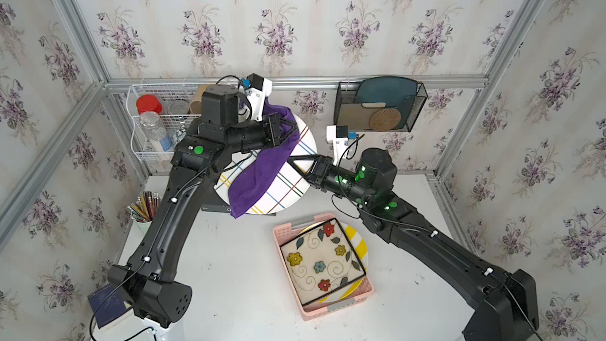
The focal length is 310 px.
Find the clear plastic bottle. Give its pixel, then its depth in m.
(150, 120), 0.865 m
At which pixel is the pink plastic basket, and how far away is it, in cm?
(289, 229), 98.5 cm
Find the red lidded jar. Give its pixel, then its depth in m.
(145, 102), 0.922 m
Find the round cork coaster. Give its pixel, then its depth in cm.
(381, 119), 99.0 cm
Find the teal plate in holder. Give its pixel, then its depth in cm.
(395, 91), 94.1 cm
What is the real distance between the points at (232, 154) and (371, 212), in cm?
28.3
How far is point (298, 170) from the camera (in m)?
0.670
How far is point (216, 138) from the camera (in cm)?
54.6
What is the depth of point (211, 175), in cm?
50.9
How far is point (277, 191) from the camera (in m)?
0.690
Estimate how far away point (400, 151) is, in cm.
121.2
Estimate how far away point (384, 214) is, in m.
0.574
